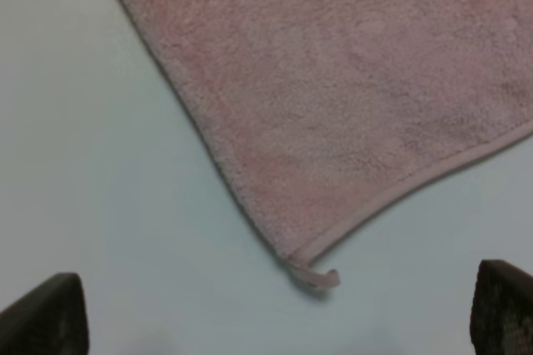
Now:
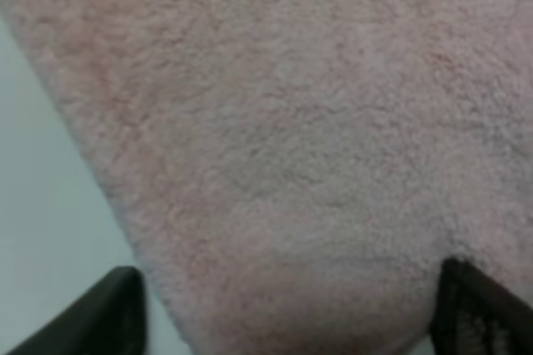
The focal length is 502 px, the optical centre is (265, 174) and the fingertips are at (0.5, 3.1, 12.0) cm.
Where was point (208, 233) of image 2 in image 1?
[251, 145]
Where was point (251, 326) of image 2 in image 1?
[273, 191]
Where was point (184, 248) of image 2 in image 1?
[240, 151]
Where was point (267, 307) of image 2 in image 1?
[281, 183]
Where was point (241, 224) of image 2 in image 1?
[267, 141]
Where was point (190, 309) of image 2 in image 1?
[244, 181]
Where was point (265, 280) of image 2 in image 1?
[280, 169]
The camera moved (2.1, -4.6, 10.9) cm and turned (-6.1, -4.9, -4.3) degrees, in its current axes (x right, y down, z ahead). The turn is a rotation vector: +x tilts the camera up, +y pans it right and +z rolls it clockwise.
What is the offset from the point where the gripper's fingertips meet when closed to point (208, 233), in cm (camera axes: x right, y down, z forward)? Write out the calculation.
Same point in image 1: (251, 145)
Lens distortion: small
Without the rotation = (251, 145) rotated by (6.1, 4.9, 4.3) degrees = (298, 91)
Disparity in y = 91 - 233 = -142 px
Pixels from centre = 91 - 174 = -83 px
Depth = (focal length * move down - pixels from centre * move ahead) / disparity = (502 * (-4.6) - (-83) * 10.9) / (-142) = (-2309.2 - (-904.7)) / (-142) = -1404.5 / (-142) = 9.9 cm
Right of the camera = (x - centre x) * depth / focal length = (208 - 265) * 9.9 / 502 = -1.1 cm
Down from the camera = (y - centre y) * depth / focal length = (233 - 174) * 9.9 / 502 = 1.2 cm
Offset = (right, down, depth) - fingertips = (-1.1, 1.2, 9.9) - (0.5, 3.1, 12.0) = (-1.6, -1.9, -2.1) cm
Would the fingertips close on that exact spot? no
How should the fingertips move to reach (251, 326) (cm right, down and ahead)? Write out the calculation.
Same point in image 1: (273, 191)
Lens distortion: small
Without the rotation = (273, 191) rotated by (6.1, 4.9, 4.3) degrees = (317, 140)
Disparity in y = 140 - 326 = -186 px
Pixels from centre = 140 - 174 = -34 px
Depth = (focal length * move down - pixels from centre * move ahead) / disparity = (502 * (-4.6) - (-34) * 10.9) / (-186) = (-2309.2 - (-370.6)) / (-186) = -1938.6 / (-186) = 10.4 cm
Right of the camera = (x - centre x) * depth / focal length = (251 - 265) * 10.4 / 502 = -0.3 cm
Down from the camera = (y - centre y) * depth / focal length = (326 - 174) * 10.4 / 502 = 3.1 cm
Offset = (right, down, depth) - fingertips = (-0.3, 3.1, 10.4) - (0.5, 3.1, 12.0) = (-0.8, 0.0, -1.6) cm
Would the fingertips close on that exact spot? yes
